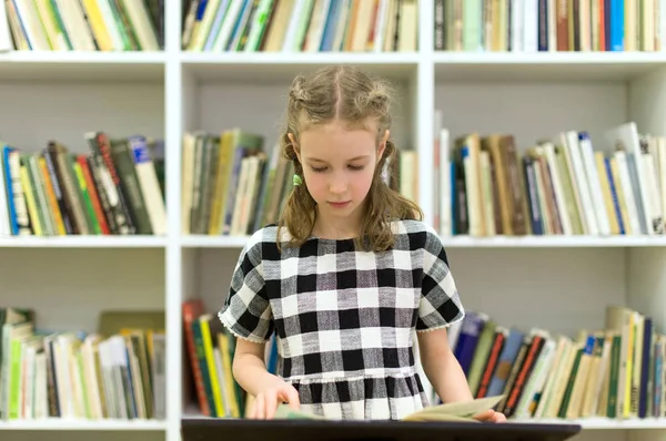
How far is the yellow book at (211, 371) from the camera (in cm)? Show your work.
Opposite edges: (204, 314), (220, 417)
Real span ≈ 26.9 cm
Span in pixels = √((220 − 204)² + (417 − 314)²) = 104 px
Focal length ≈ 710 px
Distance = focal length × real span / span in pixels = 710 × 26.9 / 104 = 183.6 cm
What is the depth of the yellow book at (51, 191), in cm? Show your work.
Opposite edges: (39, 157), (62, 235)
Real span ≈ 20.9 cm
Span in pixels = √((62 − 39)² + (235 − 157)²) = 81 px
Distance = focal length × real span / span in pixels = 710 × 20.9 / 81 = 183.2 cm
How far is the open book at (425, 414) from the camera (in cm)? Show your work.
Opposite edges: (274, 417), (493, 408)
Real span ≈ 24.1 cm
Span in pixels = √((493 − 274)² + (417 − 408)²) = 219 px
Distance = focal length × real span / span in pixels = 710 × 24.1 / 219 = 78.1 cm
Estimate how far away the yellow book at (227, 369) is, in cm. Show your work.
Opposite edges: (222, 333), (235, 417)
Real span ≈ 22.1 cm
Span in pixels = √((235 − 222)² + (417 − 333)²) = 85 px
Distance = focal length × real span / span in pixels = 710 × 22.1 / 85 = 184.6 cm
